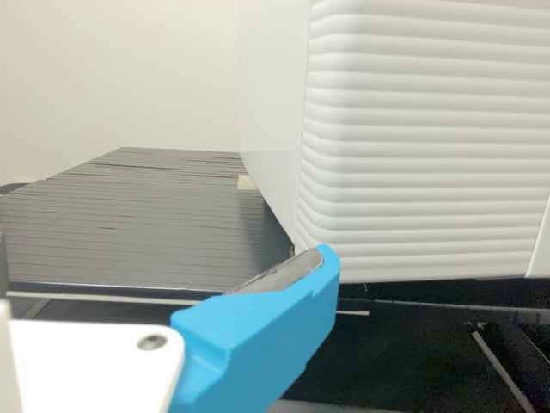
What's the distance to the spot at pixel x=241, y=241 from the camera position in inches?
about 16.8 inches
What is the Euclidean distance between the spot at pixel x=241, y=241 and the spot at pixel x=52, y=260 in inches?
about 7.2 inches
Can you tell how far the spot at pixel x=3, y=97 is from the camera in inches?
about 39.3 inches
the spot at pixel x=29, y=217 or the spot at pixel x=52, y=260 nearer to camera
the spot at pixel x=52, y=260
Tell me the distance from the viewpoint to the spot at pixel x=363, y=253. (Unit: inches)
about 8.3 inches
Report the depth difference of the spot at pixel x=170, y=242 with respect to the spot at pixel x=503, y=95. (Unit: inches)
about 9.1 inches
